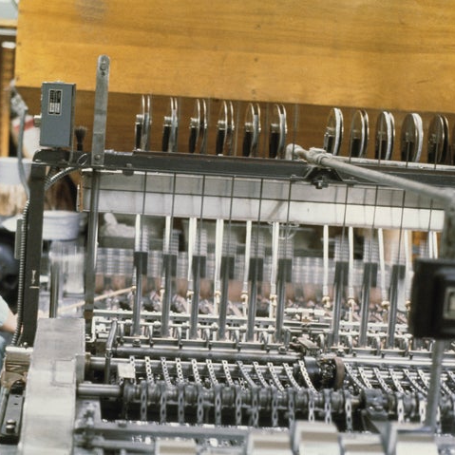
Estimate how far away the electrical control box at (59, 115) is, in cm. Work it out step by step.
Edges: (58, 82), (55, 148)
True span ≈ 20.6 cm
Span in the image = √((58 - 55)² + (148 - 82)²) = 66 px
Focal length ≈ 810 px
Depth = focal length × true span / span in the image = 810 × 20.6 / 66 = 252.8 cm
